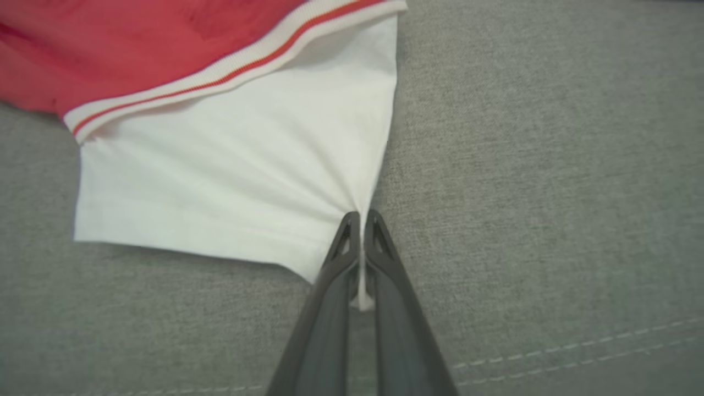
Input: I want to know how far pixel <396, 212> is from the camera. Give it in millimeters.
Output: Approx. 102 millimeters
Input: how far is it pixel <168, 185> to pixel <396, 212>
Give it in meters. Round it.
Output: Approx. 0.10 meters
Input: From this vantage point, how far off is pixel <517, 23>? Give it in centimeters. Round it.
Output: Approx. 13 centimeters
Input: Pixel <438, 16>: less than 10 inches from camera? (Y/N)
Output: Y
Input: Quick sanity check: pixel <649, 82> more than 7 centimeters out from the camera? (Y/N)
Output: Y
